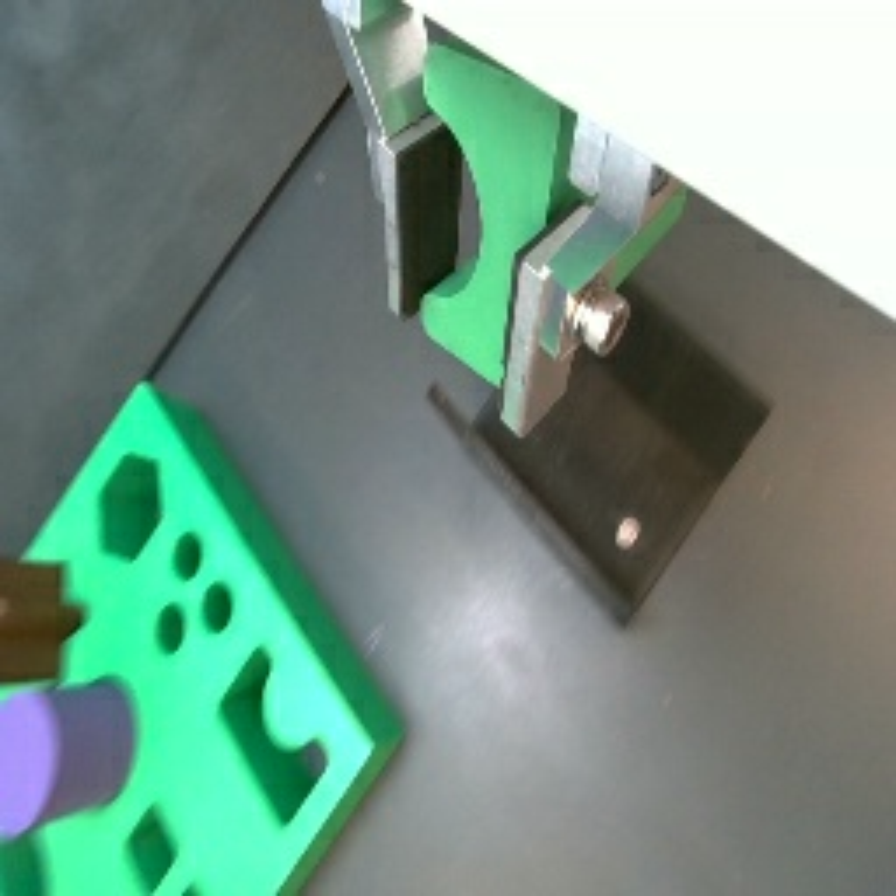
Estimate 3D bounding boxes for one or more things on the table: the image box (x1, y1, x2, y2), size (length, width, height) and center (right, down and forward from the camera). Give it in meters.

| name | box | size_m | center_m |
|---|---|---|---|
| black metal bracket | [430, 294, 770, 623] | [0.117, 0.105, 0.061] | [0.078, -0.010, 0.283] |

